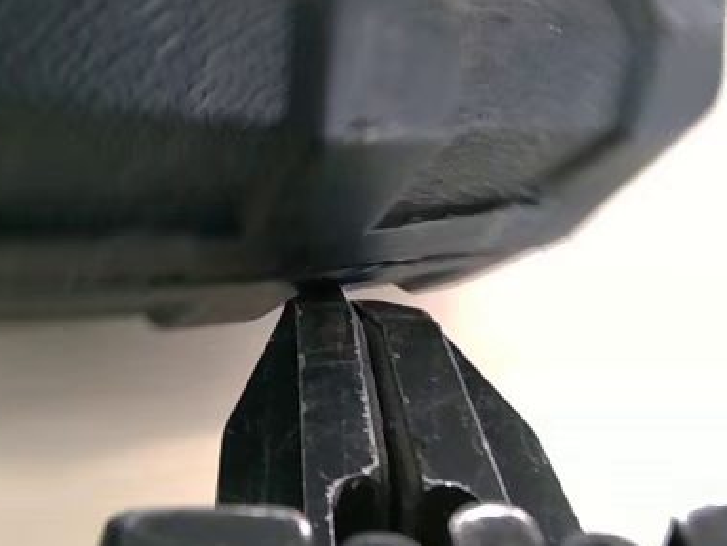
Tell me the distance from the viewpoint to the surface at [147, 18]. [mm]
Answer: 78 millimetres
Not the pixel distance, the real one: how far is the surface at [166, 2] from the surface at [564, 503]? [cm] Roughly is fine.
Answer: 6 centimetres
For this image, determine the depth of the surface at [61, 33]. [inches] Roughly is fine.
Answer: 3 inches
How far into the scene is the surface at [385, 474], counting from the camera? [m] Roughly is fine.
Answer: 0.07 metres
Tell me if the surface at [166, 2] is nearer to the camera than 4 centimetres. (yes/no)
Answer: no
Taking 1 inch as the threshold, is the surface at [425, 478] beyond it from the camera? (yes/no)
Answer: yes
